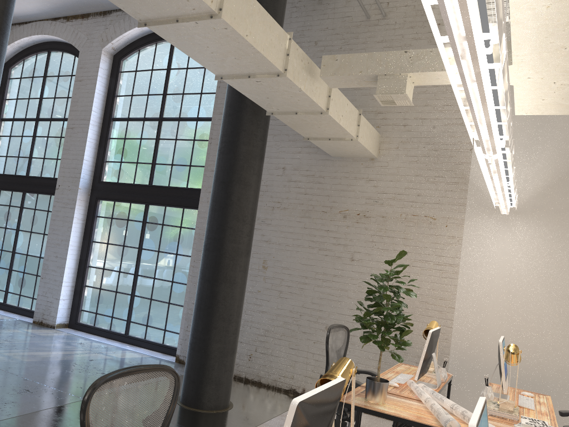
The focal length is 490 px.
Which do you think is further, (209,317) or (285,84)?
(209,317)

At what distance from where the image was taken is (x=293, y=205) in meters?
6.43

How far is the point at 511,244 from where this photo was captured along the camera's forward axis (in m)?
5.25

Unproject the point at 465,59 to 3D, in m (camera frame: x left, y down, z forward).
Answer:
(-0.61, -0.55, 1.66)

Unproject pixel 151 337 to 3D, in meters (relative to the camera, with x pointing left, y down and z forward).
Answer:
(2.03, 1.78, 7.55)

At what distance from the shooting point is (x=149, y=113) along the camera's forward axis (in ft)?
26.8

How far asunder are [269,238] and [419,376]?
302cm

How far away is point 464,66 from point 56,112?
29.5ft

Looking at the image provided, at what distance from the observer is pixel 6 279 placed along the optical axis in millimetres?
9183

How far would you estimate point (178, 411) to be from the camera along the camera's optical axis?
491cm

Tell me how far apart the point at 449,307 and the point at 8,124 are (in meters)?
8.92

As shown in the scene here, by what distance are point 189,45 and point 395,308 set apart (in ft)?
7.56

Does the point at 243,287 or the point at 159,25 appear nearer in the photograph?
the point at 159,25

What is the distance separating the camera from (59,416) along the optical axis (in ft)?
14.3

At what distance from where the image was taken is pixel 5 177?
31.1 feet

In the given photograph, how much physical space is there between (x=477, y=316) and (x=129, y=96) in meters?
6.46

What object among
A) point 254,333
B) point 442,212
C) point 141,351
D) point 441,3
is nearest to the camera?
point 441,3

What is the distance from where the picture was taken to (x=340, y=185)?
6.17 meters

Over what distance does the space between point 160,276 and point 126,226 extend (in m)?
1.08

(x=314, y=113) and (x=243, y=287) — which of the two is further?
(x=243, y=287)

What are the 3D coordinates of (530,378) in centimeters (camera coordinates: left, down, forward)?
(-251, 160, 501)

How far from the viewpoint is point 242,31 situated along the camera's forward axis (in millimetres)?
3122

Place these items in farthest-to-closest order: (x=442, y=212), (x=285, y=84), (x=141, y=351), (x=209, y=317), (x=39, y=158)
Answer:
1. (x=39, y=158)
2. (x=141, y=351)
3. (x=442, y=212)
4. (x=209, y=317)
5. (x=285, y=84)
